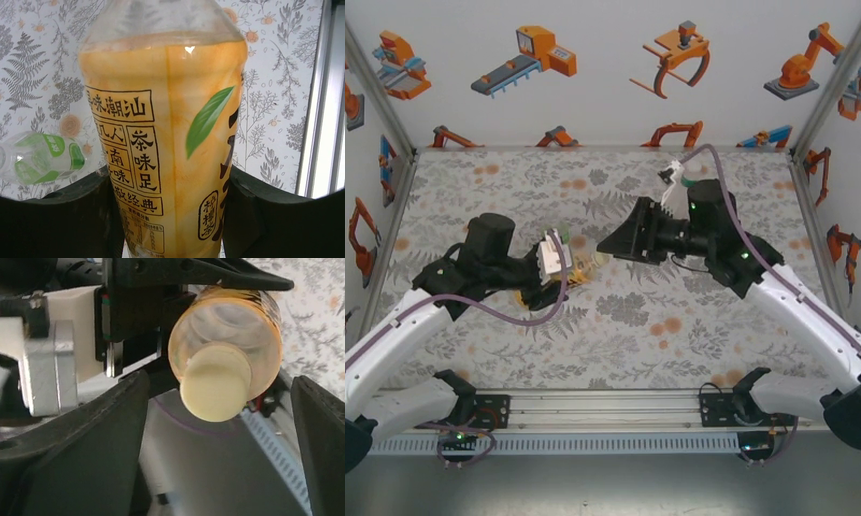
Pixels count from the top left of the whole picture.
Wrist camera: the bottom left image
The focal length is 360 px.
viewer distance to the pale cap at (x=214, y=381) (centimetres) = 15
